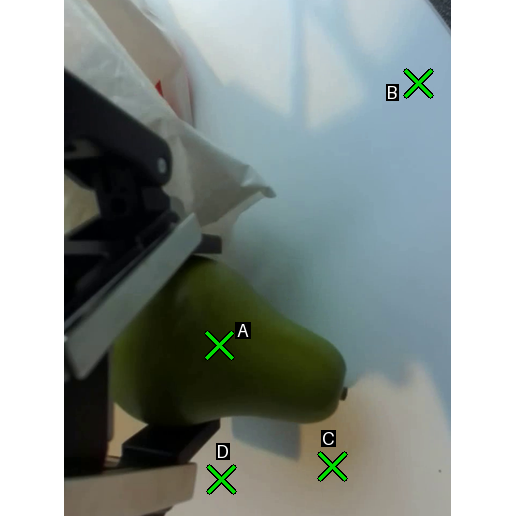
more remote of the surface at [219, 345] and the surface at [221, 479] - the surface at [221, 479]
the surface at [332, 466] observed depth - 17cm
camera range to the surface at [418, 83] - 15cm
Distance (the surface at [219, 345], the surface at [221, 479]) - 12cm
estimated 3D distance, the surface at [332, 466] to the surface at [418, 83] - 16cm
